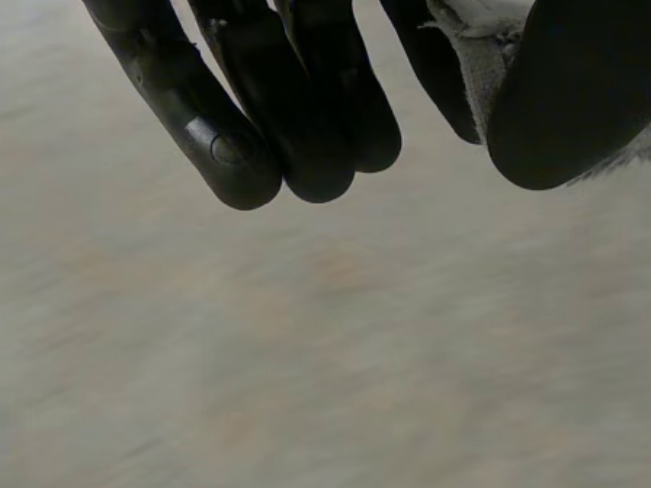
1. Depth to the spot at (455,275), please. [m]
0.449 metres
2. what depth is the spot at (18,28) at
[m]
0.518 metres
3. How far does the spot at (390,218) lie from the point of view of this shot? [m]
0.461 metres
4. i need the depth for the spot at (252,276)
[m]
0.466 metres
5. What is the distance between the camera and the spot at (127,482)? [m]
0.452 metres
6. What's the z-distance of the spot at (48,433) from the camera? [m]
0.466 metres
